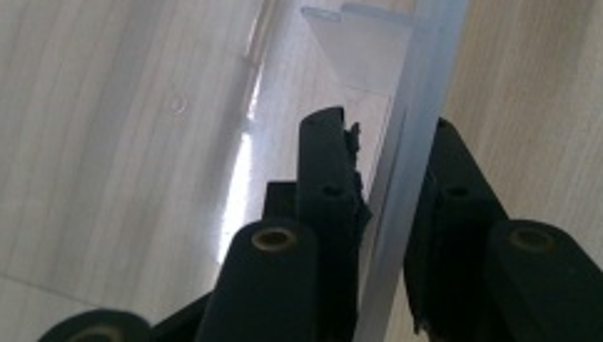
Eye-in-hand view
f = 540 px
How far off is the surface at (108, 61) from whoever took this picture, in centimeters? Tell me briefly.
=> The distance from the camera to the surface at (108, 61) is 18.4 centimeters.
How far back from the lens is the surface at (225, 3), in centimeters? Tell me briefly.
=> In camera coordinates, the surface at (225, 3) has a depth of 17.8 centimeters.
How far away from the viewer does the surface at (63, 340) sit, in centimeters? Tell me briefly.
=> The depth of the surface at (63, 340) is 6.1 centimeters.
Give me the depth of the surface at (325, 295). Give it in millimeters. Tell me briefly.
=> The surface at (325, 295) appears at a camera distance of 81 millimeters.
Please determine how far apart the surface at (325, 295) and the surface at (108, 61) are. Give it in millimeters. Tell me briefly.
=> The surface at (325, 295) and the surface at (108, 61) are 136 millimeters apart.
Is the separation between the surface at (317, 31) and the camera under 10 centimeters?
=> No.
